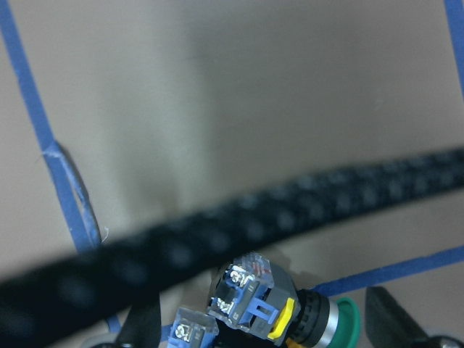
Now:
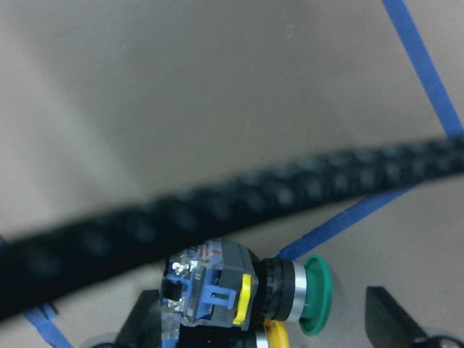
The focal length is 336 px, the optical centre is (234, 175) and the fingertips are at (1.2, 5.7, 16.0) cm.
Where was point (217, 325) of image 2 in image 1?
[253, 333]
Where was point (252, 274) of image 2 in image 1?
[296, 300]
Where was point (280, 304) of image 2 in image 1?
[311, 333]
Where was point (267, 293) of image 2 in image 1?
[302, 320]
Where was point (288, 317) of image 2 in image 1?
[313, 346]
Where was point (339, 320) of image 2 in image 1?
out of view
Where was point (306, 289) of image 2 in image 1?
[336, 326]
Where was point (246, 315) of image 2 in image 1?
[282, 333]
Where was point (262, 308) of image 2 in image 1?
[294, 331]
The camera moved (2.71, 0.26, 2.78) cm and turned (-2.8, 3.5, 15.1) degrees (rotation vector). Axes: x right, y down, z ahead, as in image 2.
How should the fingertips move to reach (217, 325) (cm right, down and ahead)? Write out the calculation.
Match in image 1: (253, 333)
Lens distortion: small
Without the rotation = (253, 333) rotated by (2.8, -3.5, -15.1) degrees = (270, 305)
Shift in x = 270 - 217 = 53 px
Pixels from centre = 270 - 234 = 36 px
Depth = (focal length * move right - pixels from centre * move ahead) / shift = (336 * 2.71 - 36 * 2.78) / 53 = (910.56 - 100.08) / 53 = 810.48 / 53 = 15.3 cm
Right of the camera = (x - centre x) * depth / focal length = (217 - 234) * 15.3 / 336 = -0.8 cm
Down from the camera = (y - centre y) * depth / focal length = (325 - 175) * 15.3 / 336 = 6.8 cm
Offset = (right, down, depth) - fingertips = (-0.8, 6.8, 15.3) - (1.2, 5.7, 16.0) = (-2.0, 1.1, -0.7) cm
Is that point where the fingertips would close? maybe
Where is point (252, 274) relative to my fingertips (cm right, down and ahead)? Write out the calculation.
Match in image 1: (296, 300)
Lens distortion: small
Without the rotation = (296, 300) rotated by (2.8, -3.5, -15.1) degrees = (302, 263)
Shift in x = 302 - 252 = 50 px
Pixels from centre = 302 - 234 = 68 px
Depth = (focal length * move right - pixels from centre * move ahead) / shift = (336 * 2.71 - 68 * 2.78) / 50 = (910.56 - 189.04) / 50 = 721.52 / 50 = 14.4 cm
Right of the camera = (x - centre x) * depth / focal length = (252 - 234) * 14.4 / 336 = 0.8 cm
Down from the camera = (y - centre y) * depth / focal length = (274 - 175) * 14.4 / 336 = 4.2 cm
Offset = (right, down, depth) - fingertips = (0.8, 4.2, 14.4) - (1.2, 5.7, 16.0) = (-0.4, -1.5, -1.6) cm
Is that point where the fingertips would close? maybe
